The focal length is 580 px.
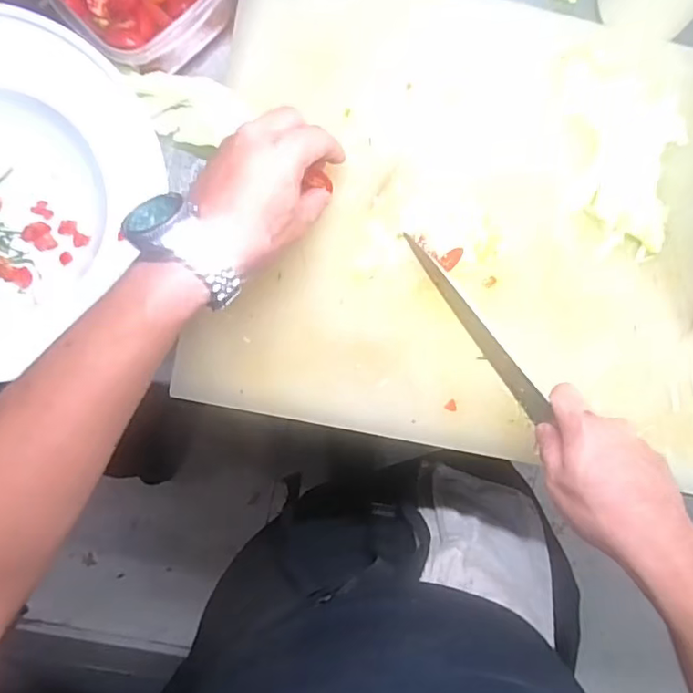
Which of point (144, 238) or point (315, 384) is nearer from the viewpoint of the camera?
point (144, 238)

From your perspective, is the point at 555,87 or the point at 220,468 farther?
the point at 220,468

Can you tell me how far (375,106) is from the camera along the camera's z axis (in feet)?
1.496

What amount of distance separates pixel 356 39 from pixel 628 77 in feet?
0.688

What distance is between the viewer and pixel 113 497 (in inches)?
53.81

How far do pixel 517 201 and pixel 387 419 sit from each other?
200 mm

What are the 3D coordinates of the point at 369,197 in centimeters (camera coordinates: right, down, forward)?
(2.0, -11.5, 46.1)

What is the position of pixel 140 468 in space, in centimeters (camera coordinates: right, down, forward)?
(-47.6, 28.9, 138.2)

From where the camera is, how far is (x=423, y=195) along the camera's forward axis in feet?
1.502

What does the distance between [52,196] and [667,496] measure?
490mm

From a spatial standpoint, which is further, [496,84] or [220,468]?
[220,468]

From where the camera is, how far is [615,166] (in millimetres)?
441

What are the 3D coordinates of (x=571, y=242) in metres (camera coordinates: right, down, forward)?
(0.180, -0.082, 0.452)

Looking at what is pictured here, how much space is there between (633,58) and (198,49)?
33.8cm

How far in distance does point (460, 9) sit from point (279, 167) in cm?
22.2

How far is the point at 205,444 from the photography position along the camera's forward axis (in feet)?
4.571

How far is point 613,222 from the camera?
0.445 meters

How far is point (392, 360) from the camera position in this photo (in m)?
0.459

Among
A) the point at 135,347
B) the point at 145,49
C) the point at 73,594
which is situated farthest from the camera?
the point at 73,594

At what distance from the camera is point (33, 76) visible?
0.442m

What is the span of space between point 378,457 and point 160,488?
51.9cm

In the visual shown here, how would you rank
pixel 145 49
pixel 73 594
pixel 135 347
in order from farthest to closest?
pixel 73 594 → pixel 145 49 → pixel 135 347

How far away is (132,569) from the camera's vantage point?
1.356 metres
